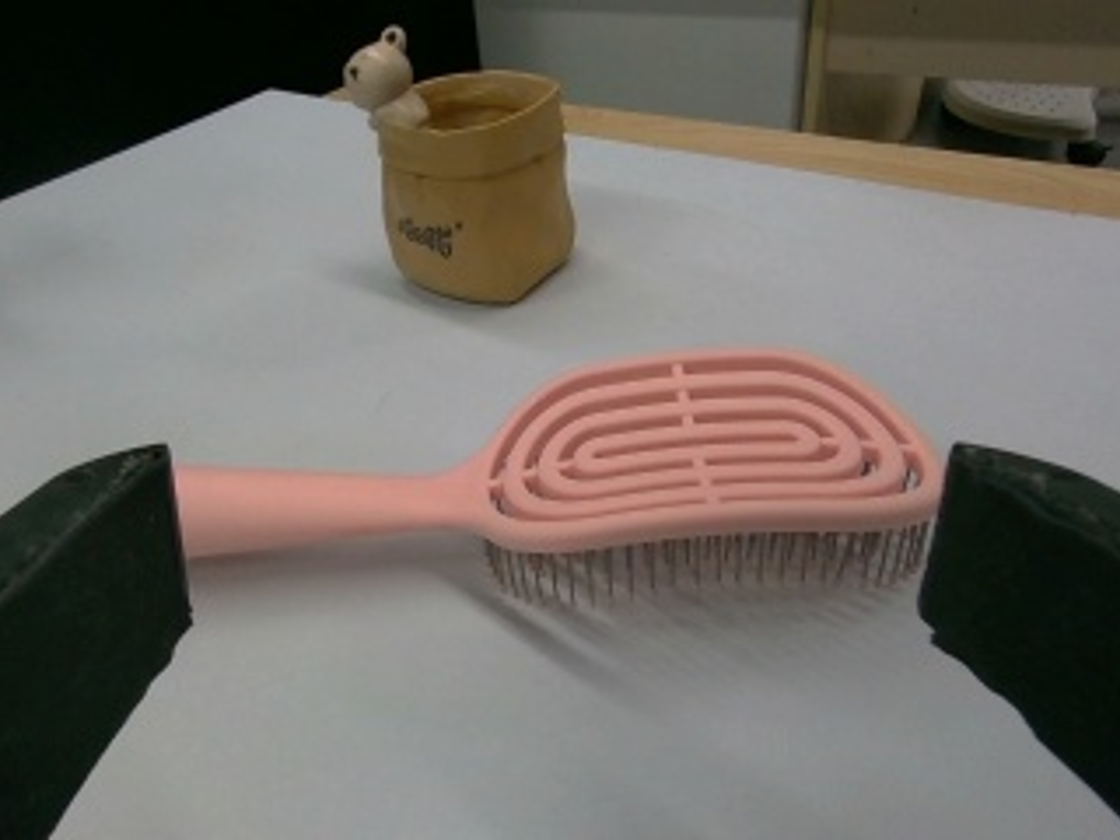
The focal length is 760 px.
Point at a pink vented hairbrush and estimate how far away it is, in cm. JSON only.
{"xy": [715, 463], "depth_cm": 19.0}
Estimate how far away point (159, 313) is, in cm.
37.5
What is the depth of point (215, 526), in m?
0.213
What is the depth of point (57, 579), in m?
0.067
